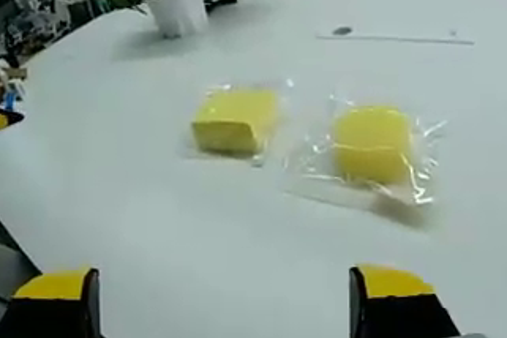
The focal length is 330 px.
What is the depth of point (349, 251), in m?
0.242
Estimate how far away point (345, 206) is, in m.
0.281
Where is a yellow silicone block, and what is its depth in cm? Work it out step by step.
Pixel: (237, 119)
Opposite edges: (193, 120), (275, 120)
Size in pixels = 275 - 193 = 82 px
True size: about 9.8 cm
Distance = focal length * true size / size in pixels = 330 * 9.8 / 82 = 39.4 cm
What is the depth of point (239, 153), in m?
0.393
